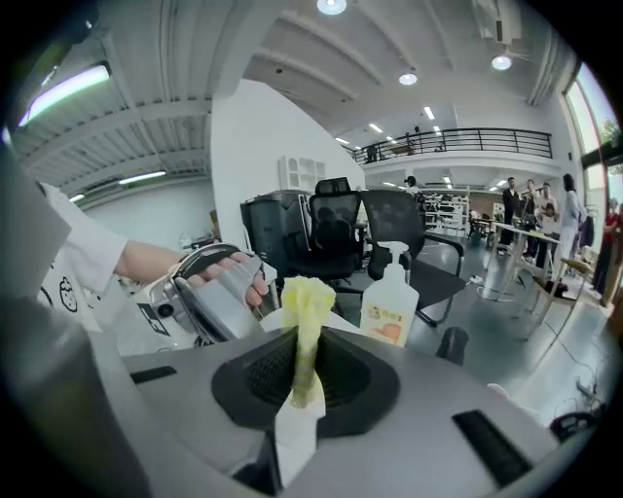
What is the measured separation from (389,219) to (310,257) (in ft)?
2.283

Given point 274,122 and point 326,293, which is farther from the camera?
point 274,122

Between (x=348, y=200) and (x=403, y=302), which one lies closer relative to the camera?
(x=403, y=302)

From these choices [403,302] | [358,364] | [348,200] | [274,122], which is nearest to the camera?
[358,364]

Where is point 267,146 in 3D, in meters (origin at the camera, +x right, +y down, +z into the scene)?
(-0.808, -1.952, 2.224)

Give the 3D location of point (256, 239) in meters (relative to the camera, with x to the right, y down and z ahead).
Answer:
(-0.563, -0.151, 1.426)

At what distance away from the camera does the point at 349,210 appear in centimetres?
127.3

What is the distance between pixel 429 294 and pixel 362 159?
253.20 inches

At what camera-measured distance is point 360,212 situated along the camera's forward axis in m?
1.288

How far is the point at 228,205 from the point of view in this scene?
1487 mm

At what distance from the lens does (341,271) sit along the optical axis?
963mm

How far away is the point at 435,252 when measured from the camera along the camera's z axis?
2542mm

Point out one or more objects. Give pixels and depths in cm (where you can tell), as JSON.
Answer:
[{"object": "cloth", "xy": [307, 326], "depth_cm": 8.6}, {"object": "plate", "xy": [341, 322]}]

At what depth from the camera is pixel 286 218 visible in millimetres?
1332

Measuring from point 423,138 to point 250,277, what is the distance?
6378 millimetres

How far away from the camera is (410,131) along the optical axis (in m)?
3.794

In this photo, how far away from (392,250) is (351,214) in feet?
3.655

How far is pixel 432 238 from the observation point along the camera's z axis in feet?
2.944
